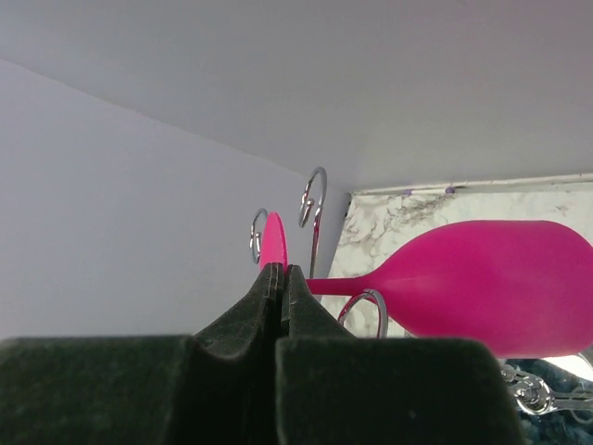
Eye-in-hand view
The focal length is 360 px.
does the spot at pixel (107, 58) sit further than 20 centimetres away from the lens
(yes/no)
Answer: yes
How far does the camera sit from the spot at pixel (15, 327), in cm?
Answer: 66.2 centimetres
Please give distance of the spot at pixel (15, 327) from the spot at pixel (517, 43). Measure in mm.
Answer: 854 millimetres
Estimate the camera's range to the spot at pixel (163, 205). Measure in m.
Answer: 0.759 metres
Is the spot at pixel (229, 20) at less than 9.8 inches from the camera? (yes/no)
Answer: no
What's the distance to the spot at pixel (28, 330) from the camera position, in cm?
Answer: 67.1 centimetres
